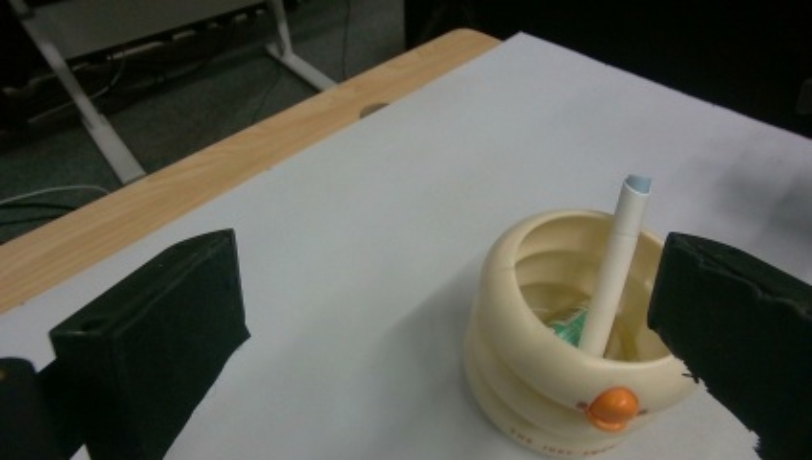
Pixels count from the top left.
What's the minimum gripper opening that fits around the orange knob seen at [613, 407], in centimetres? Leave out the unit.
1.8
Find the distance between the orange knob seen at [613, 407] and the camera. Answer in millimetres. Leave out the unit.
153
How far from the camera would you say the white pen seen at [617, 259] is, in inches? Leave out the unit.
6.6
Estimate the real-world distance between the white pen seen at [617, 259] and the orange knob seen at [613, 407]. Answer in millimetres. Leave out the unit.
56
